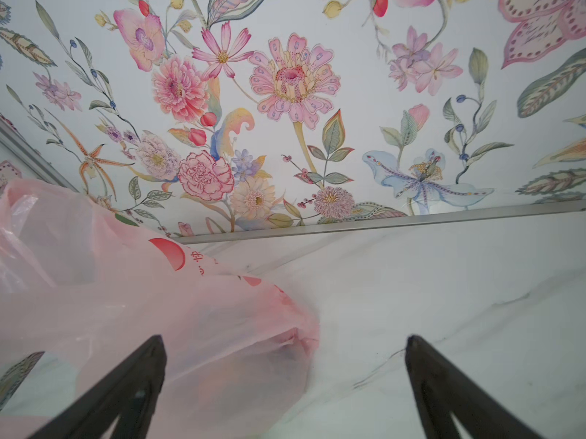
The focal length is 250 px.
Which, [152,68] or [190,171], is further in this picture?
[190,171]

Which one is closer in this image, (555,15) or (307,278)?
(555,15)

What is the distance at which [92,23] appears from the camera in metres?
0.39

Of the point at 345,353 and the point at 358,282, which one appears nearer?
the point at 345,353

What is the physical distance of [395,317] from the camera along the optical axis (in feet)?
1.29

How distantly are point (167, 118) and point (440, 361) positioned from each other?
0.57 m

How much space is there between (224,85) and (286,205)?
0.905 ft

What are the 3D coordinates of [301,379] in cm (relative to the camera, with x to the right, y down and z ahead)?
(1.0, 20.6, 34.9)

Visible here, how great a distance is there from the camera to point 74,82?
0.47 metres

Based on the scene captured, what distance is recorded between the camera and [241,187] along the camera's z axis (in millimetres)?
587

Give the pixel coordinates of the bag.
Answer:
(131,311)

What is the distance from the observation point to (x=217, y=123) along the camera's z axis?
1.582 ft

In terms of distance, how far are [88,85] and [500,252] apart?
0.80 m

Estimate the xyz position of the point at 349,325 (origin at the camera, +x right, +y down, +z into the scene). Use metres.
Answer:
(0.091, 0.159, 0.408)

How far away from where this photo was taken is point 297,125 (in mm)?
458

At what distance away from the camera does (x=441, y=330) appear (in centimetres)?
36.3

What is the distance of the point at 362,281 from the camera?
450 millimetres

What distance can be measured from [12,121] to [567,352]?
1097mm
